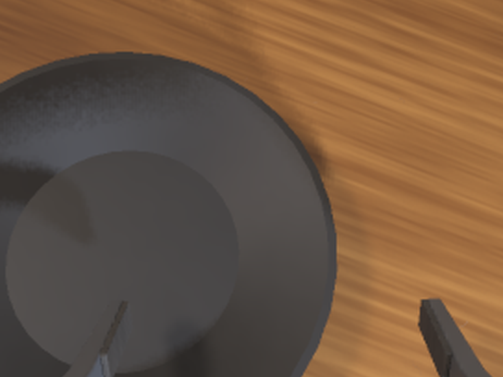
Need to align with the plate at x=91, y=230: what's my horizontal and vertical correction? Round it. left by 6 cm, then up by 1 cm
How far must you still advance to be level with the plate at x=91, y=230? Round it. 4 cm
